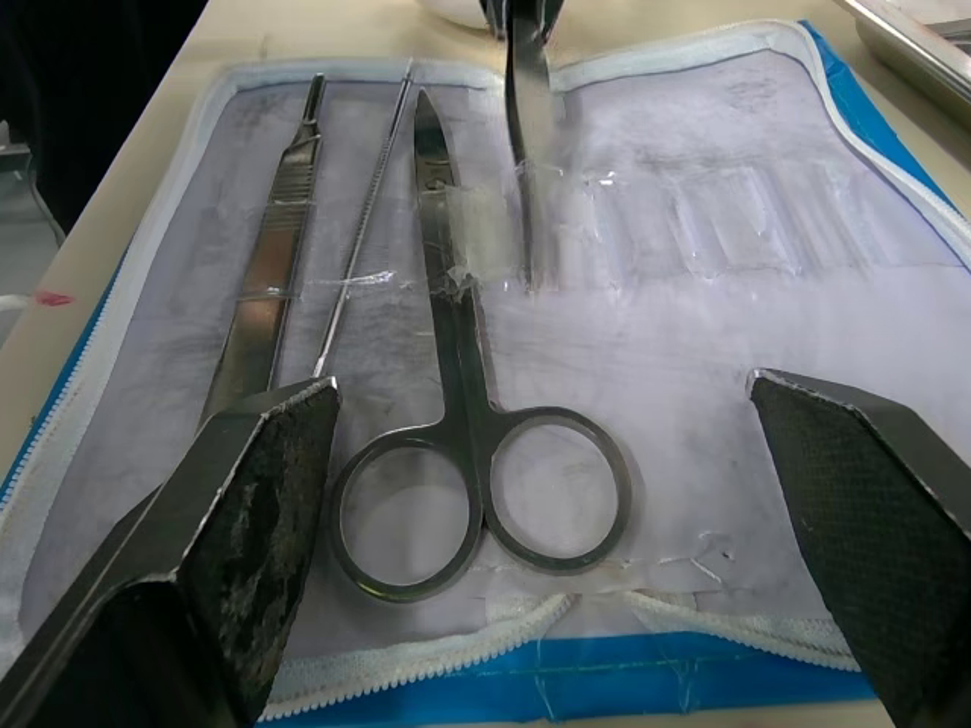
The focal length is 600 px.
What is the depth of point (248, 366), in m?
0.107
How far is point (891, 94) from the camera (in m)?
0.165
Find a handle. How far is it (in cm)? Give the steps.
Pixel: (430, 436)
Edge pixels: (379, 437), (431, 594)
Size in the image = sqrt((431 - 379)**2 + (594 - 437)**2) = 165 px
Actual size ~ 2.6 cm
Distance from the camera = focal length * actual size / size in the image = 600 * 2.6 / 165 = 9.5 cm
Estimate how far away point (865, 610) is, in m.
0.069
